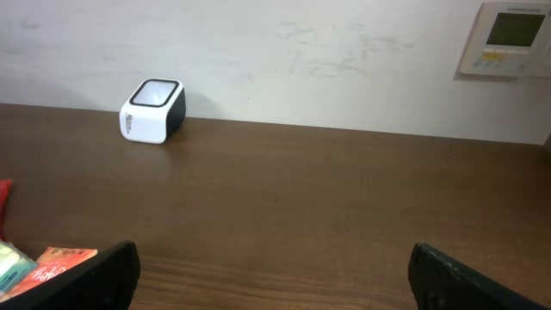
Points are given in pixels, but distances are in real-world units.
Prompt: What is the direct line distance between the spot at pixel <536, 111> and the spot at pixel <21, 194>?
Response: 93.3cm.

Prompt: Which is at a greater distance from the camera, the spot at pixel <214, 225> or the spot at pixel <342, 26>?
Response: The spot at pixel <342, 26>.

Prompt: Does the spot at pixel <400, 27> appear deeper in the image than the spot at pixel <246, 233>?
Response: Yes.

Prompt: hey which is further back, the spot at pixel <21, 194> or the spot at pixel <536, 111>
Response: The spot at pixel <536, 111>.

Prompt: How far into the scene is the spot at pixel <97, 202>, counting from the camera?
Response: 37.1cm.

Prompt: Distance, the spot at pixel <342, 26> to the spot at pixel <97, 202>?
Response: 50.3cm.

